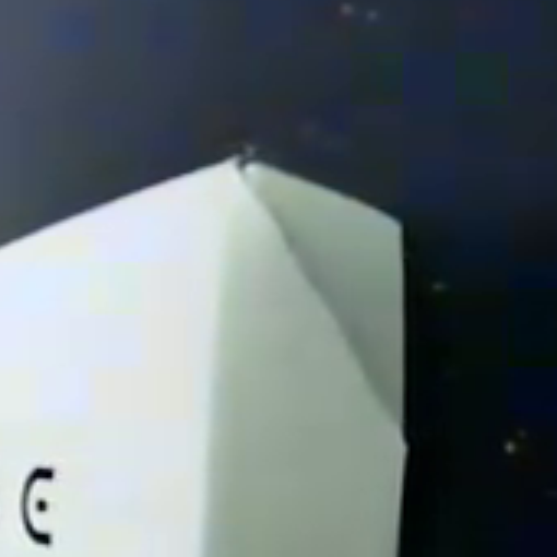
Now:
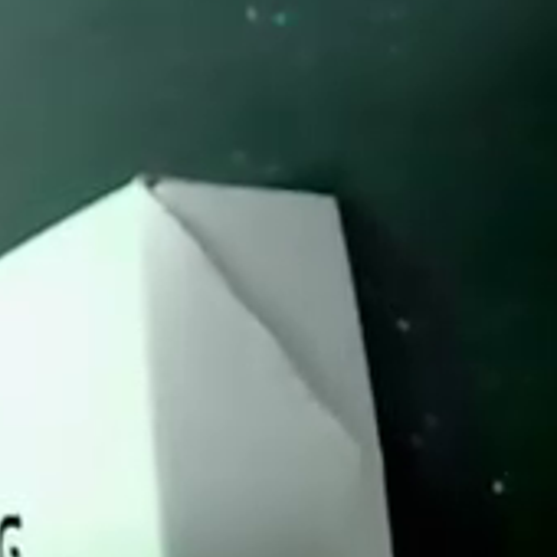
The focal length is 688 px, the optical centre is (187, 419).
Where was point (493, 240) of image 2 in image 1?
[538, 237]
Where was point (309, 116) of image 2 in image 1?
[386, 114]
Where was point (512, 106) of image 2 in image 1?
out of view
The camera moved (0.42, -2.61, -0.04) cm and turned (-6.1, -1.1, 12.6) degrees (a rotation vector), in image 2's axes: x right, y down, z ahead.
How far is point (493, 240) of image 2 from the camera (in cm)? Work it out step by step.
Same point in image 1: (538, 237)
Lens distortion: too large to triangulate
Estimated depth: about 9.8 cm
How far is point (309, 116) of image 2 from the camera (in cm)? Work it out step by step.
Same point in image 1: (386, 114)
Lens distortion: too large to triangulate
Estimated depth: about 11.7 cm
